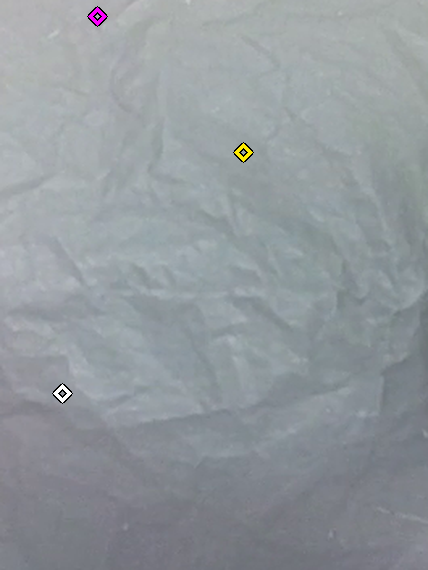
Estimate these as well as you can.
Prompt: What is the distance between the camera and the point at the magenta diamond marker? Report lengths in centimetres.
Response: Around 10.7 cm.

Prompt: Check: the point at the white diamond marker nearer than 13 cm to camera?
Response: yes

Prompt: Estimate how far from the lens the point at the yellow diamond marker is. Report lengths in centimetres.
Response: Its depth is about 9.3 cm.

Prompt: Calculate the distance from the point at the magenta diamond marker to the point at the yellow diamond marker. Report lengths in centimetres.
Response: Roughly 4.8 cm.

